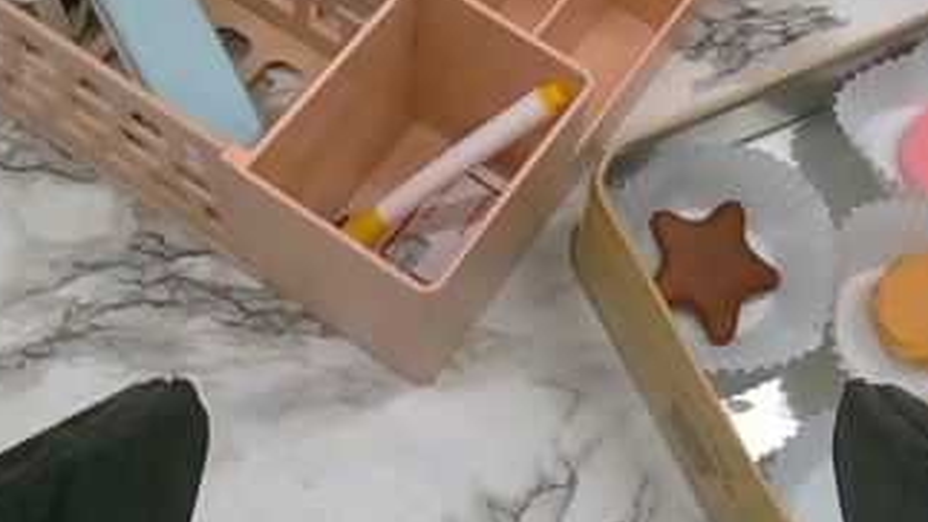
The brown star to the right of fingertips?
(A) Yes
(B) No

A

Is 20 cm forward too far, in the sense that the gripper's fingertips would go past the brown star?
(A) No
(B) Yes

B

